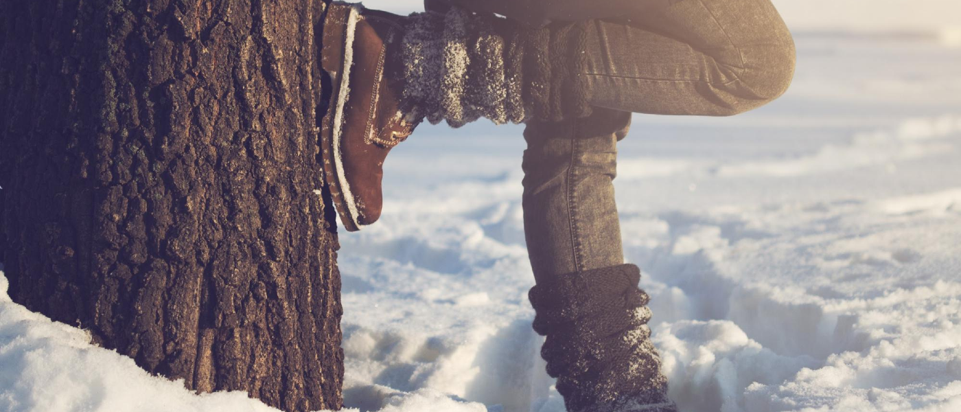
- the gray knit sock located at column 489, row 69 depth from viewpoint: 1.38 metres
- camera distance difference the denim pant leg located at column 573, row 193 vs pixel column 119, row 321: 0.23 metres
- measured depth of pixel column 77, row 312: 1.28 metres
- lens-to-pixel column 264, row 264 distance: 1.30 metres
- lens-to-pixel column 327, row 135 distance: 1.36 metres
